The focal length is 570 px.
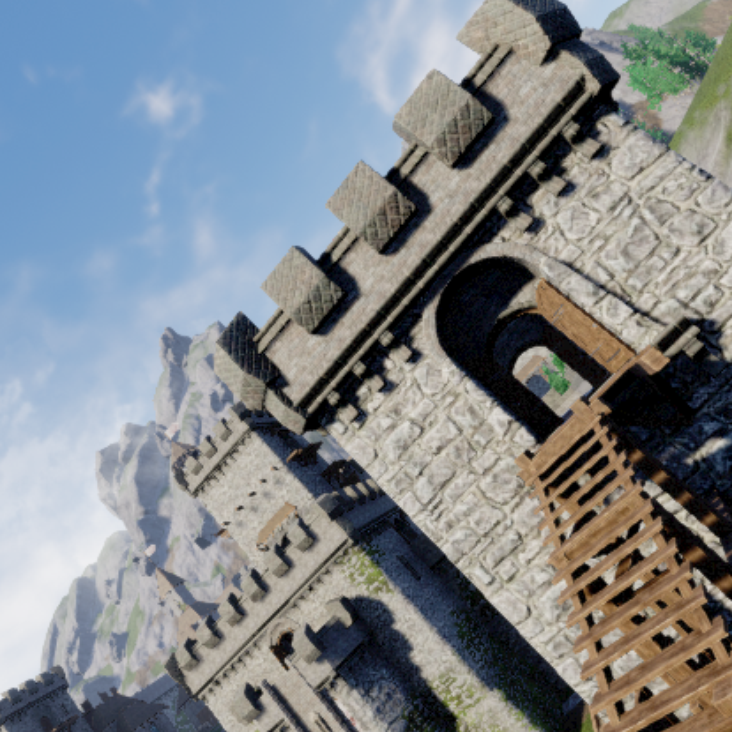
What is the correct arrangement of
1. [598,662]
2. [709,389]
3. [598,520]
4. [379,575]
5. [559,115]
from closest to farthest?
[598,662] → [598,520] → [709,389] → [559,115] → [379,575]

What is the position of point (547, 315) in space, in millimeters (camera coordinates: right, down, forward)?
(4311, -1174, 14099)

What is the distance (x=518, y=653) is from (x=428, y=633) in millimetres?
9835

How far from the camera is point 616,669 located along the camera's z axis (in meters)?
12.1

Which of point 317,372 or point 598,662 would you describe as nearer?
point 598,662

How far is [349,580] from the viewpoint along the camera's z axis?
137ft

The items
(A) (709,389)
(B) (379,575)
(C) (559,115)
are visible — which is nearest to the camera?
(A) (709,389)

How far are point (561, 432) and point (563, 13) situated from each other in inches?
373

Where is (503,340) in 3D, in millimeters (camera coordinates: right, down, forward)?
(5037, -901, 21660)

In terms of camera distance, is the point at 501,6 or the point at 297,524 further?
the point at 297,524

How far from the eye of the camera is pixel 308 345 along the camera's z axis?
14.4 metres

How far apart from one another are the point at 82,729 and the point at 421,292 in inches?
3410

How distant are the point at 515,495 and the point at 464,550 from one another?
177cm

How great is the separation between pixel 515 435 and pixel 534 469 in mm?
2485

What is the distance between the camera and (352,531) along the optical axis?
4155cm

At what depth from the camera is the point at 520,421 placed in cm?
1311

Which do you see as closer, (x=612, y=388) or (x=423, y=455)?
(x=612, y=388)

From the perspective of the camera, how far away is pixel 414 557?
4720cm

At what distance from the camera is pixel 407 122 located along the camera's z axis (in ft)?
44.2

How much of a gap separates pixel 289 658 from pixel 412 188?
3560 cm

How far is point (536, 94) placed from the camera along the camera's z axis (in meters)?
13.2

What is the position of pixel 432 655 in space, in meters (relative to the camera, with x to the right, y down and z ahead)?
(4.62, 20.51, 39.33)

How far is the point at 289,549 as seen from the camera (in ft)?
141
